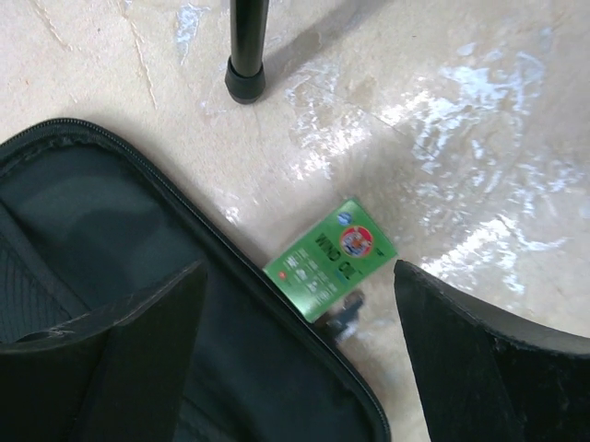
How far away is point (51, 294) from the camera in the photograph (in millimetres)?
166

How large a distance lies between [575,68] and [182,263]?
0.204 meters

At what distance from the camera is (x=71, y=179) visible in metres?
0.181

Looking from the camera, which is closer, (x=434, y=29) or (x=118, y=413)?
(x=118, y=413)

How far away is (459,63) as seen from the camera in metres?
0.167

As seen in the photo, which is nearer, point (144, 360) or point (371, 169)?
point (144, 360)

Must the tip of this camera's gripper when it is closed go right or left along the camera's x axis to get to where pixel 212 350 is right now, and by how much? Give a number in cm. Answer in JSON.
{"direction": "left", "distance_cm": 4.3}

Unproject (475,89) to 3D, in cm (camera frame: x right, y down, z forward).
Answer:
(8.1, -6.4, 16.8)

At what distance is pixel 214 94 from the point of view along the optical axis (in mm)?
186

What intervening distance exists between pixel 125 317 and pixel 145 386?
0.73 inches

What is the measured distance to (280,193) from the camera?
0.619 ft

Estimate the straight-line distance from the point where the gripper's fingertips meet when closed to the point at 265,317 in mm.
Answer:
49

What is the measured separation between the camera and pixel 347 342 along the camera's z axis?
0.196m

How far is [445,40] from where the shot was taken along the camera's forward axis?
16.6 cm

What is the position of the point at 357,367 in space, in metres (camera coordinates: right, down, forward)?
(0.030, 0.077, 0.198)

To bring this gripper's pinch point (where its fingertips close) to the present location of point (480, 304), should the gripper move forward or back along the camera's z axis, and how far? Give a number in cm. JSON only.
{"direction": "back", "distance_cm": 5.1}

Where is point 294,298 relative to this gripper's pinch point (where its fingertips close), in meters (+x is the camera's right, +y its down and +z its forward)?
(-0.003, 0.018, 0.033)

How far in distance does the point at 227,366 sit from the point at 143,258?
0.068 meters

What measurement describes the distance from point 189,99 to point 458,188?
143 mm

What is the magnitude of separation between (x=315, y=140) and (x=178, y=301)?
0.348 feet

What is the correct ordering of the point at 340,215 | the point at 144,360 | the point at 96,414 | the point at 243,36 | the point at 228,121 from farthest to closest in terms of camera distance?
the point at 228,121 > the point at 340,215 > the point at 243,36 > the point at 144,360 > the point at 96,414

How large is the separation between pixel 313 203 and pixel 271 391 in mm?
97

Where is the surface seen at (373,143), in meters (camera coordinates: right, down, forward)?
(0.035, -0.041, 0.178)

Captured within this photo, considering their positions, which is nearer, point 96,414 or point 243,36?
point 96,414

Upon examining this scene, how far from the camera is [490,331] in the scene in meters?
0.079

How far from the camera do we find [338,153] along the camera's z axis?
0.595 ft

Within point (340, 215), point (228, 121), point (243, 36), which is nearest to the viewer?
point (243, 36)
